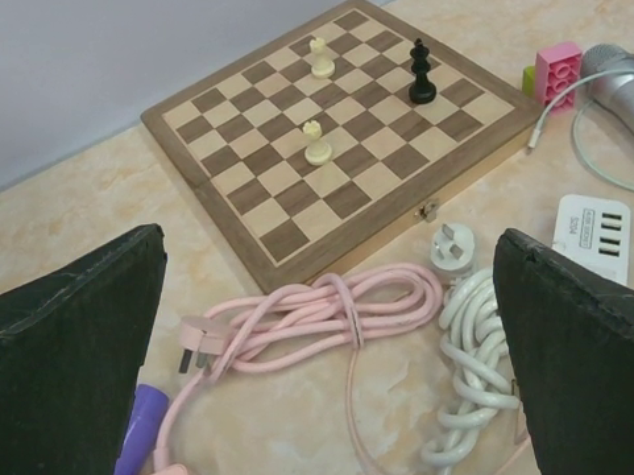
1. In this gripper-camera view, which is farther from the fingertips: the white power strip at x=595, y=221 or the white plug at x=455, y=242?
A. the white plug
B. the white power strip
B
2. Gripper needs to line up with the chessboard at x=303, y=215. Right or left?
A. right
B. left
B
